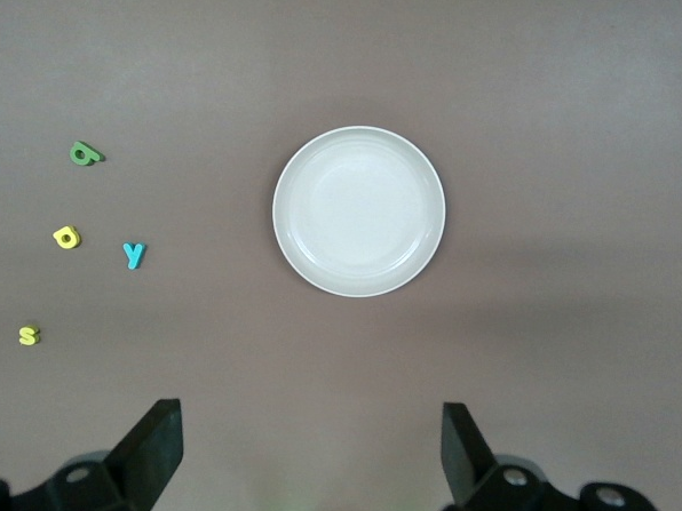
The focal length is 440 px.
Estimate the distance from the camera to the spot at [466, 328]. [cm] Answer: 56.7 cm
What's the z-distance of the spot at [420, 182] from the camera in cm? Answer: 51.0 cm
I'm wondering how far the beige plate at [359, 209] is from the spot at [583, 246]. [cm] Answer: 27.8 cm
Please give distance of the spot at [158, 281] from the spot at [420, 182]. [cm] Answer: 34.6 cm
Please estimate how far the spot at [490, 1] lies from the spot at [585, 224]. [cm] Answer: 28.0 cm
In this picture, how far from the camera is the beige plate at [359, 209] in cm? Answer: 52.8 cm
